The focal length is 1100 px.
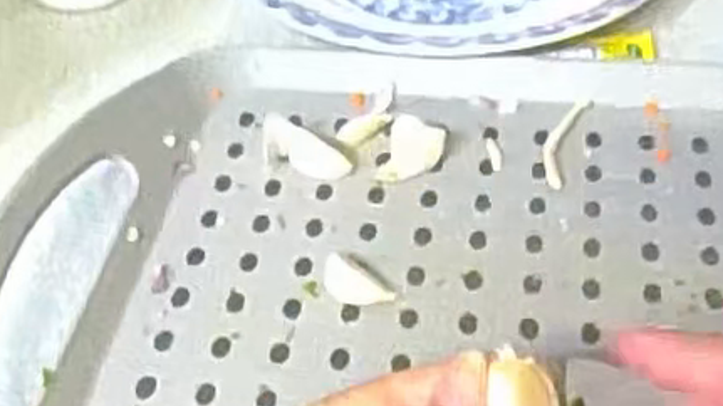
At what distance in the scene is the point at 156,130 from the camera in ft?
1.475

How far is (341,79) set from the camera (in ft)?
1.577

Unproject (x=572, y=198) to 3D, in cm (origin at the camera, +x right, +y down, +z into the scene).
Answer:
(8.1, -0.2, 42.3)

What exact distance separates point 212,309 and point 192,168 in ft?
0.249

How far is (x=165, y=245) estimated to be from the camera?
41.3 cm

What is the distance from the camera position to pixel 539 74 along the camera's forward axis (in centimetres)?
47.3

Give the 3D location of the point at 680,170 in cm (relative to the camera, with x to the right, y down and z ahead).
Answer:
(12.5, -1.3, 43.0)

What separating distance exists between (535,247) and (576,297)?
2.8 centimetres

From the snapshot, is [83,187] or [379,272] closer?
[379,272]

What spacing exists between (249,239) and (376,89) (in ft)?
0.322

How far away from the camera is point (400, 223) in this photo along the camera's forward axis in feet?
1.378

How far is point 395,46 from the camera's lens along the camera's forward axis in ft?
1.525

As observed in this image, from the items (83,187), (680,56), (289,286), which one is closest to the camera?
(289,286)

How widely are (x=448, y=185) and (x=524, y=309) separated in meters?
0.069

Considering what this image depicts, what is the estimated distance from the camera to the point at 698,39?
497 millimetres

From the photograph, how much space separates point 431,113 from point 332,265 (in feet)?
0.304

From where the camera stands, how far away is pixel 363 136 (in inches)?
17.74

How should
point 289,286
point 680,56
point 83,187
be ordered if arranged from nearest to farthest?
point 289,286 → point 83,187 → point 680,56

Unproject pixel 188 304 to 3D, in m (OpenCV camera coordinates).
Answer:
(-0.062, 0.037, 0.394)

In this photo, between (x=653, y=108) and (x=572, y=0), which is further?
(x=572, y=0)

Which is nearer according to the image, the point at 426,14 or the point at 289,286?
the point at 289,286

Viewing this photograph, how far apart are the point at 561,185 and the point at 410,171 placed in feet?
0.195

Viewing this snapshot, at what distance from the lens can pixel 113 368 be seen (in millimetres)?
370
